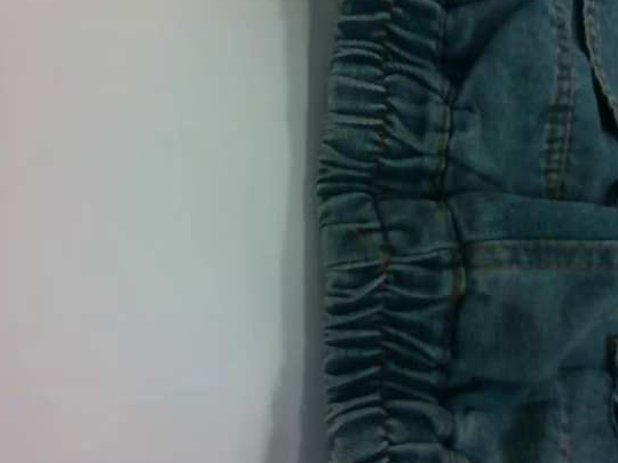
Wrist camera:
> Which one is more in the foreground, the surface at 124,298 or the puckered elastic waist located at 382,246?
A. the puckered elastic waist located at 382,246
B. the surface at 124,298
B
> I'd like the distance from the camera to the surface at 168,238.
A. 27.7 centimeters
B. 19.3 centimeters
B
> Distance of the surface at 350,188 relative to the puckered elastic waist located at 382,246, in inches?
0.9 inches
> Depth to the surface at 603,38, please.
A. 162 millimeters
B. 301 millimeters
B
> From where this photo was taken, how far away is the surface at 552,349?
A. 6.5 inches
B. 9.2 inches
B
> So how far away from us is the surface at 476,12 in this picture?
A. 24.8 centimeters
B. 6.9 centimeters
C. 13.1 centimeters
A
